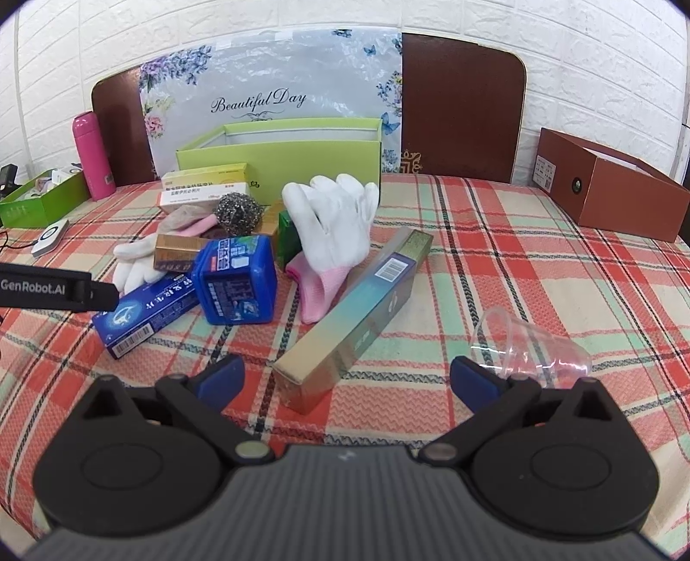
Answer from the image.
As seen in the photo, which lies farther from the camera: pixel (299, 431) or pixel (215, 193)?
Pixel (215, 193)
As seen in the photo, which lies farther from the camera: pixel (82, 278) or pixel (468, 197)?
Pixel (468, 197)
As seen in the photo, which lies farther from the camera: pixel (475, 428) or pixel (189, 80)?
Pixel (189, 80)
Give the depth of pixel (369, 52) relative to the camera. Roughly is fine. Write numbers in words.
Forty-one centimetres
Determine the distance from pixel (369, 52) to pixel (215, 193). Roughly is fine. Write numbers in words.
Thirty-three centimetres
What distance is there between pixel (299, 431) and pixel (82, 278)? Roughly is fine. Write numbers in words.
Fifteen centimetres
